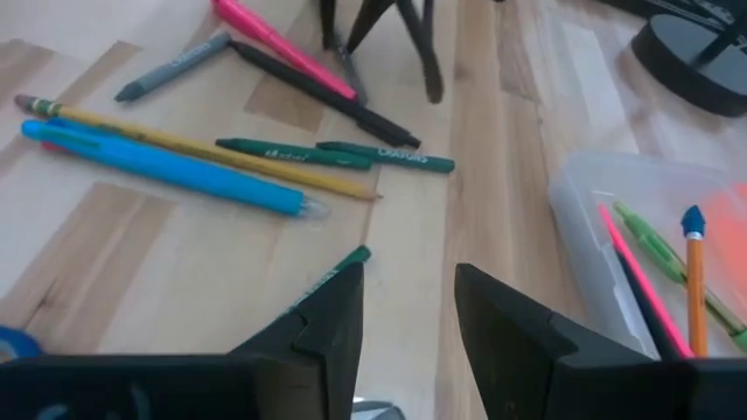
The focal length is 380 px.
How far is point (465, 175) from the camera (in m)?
0.251
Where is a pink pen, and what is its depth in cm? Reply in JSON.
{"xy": [260, 33], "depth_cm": 26.5}
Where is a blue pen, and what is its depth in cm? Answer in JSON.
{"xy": [102, 146], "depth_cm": 17.8}
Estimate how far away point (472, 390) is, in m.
0.174
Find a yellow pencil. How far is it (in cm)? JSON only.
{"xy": [44, 109], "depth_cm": 18.7}
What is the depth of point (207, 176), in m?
0.186
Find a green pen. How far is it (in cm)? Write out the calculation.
Pixel: (392, 156)
Edge pixels: (316, 143), (455, 167)
Apparent size = sqrt((455 - 316)^2 + (167 - 143)^2) = 141 px
Real size: about 8.8 cm
Depth = focal length * real size / apparent size = 380 * 8.8 / 141 = 23.7 cm
